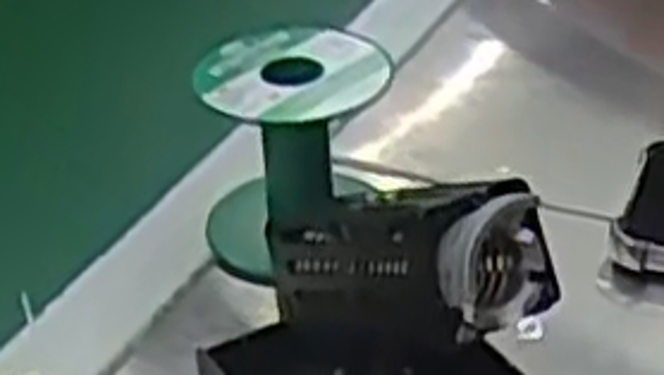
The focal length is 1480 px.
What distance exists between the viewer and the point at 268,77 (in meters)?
0.52

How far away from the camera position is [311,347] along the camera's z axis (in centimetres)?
44.2

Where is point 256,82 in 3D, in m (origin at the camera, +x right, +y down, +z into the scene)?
(-0.026, -0.036, 0.516)

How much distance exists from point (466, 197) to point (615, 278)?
18.7cm

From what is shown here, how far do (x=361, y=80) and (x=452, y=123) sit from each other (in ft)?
0.41

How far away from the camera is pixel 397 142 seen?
61.7cm

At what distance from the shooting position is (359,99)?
50.7 cm

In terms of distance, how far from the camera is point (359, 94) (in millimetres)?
509

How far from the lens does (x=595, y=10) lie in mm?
899

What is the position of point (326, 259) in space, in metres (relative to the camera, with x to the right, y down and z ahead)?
(-0.001, 0.019, 0.396)

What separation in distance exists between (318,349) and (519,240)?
0.11 meters

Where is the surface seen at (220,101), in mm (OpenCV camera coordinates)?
(-38, -29, 508)

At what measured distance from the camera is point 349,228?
38.2cm

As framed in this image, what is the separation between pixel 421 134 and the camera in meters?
0.62

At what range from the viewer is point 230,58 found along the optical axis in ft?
1.74
